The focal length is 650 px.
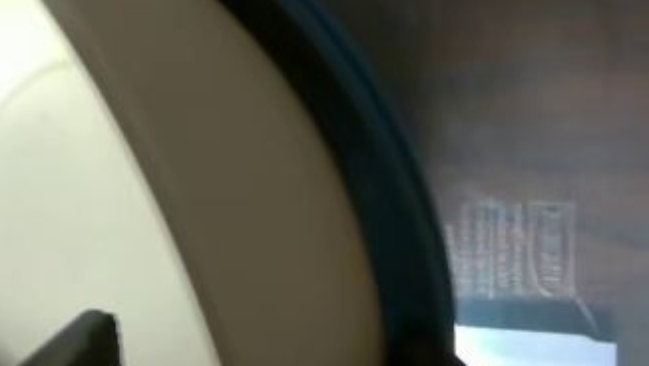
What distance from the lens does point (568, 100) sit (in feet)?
0.537

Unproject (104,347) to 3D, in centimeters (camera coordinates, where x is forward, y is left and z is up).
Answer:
(9.4, 3.2, -2.4)

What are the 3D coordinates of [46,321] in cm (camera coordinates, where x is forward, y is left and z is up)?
(18.0, 8.0, -4.0)

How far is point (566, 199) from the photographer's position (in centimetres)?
17.0

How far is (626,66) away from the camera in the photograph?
15.9cm

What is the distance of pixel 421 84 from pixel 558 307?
6.7 centimetres

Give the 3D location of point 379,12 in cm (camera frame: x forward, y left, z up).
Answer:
(16.7, -1.4, 4.4)

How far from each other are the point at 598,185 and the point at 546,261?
0.076ft

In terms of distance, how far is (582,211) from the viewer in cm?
17.0

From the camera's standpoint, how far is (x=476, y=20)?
0.535 feet

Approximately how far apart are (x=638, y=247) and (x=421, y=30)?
7.5cm

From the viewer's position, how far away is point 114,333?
0.099 m

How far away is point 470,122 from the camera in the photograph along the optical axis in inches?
6.68

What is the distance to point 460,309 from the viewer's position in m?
0.183

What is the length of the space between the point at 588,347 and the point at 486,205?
4.4 cm

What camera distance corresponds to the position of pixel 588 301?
0.575ft
